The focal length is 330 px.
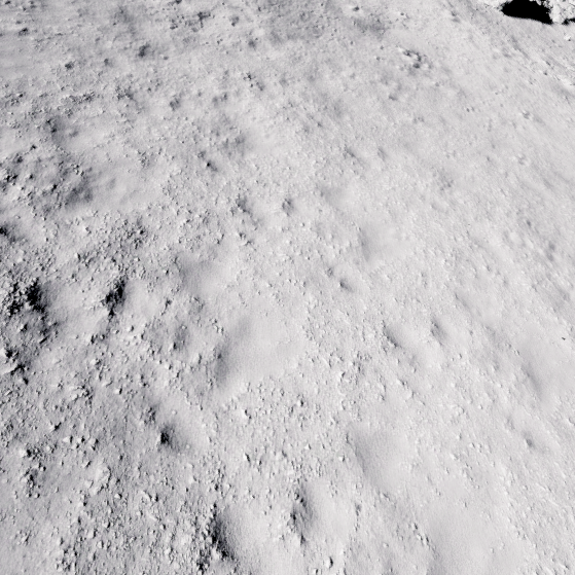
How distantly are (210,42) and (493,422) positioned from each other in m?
13.1

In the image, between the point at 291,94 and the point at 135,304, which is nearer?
the point at 135,304

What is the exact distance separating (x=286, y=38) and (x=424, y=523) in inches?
608

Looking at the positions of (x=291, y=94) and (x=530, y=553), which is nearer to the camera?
(x=530, y=553)

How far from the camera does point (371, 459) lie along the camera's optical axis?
5016 mm

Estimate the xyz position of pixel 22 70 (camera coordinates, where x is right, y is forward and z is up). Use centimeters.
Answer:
(-579, 707, 474)

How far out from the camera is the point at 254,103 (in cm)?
963

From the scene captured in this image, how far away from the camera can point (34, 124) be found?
255 inches

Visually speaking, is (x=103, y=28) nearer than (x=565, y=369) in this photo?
No

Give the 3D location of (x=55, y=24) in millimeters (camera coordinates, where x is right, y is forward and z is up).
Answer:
(-5956, 8276, 6751)

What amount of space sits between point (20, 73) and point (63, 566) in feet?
29.5

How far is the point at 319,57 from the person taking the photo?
41.2ft

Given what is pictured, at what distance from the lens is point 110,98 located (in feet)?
25.2

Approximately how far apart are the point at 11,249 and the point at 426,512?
7.33 m

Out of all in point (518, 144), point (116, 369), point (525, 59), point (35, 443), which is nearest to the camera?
point (35, 443)

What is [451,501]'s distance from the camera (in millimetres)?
4944

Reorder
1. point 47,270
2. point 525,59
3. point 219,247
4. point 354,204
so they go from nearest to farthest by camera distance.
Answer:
point 47,270 → point 219,247 → point 354,204 → point 525,59

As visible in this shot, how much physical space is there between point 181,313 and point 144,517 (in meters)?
2.77

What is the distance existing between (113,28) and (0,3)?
2486 mm

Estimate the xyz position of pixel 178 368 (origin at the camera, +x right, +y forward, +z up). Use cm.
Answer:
(-166, 502, -123)

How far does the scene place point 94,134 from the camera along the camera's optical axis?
6.92 meters

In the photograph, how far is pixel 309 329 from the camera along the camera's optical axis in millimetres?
5999

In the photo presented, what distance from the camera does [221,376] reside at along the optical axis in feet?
16.9
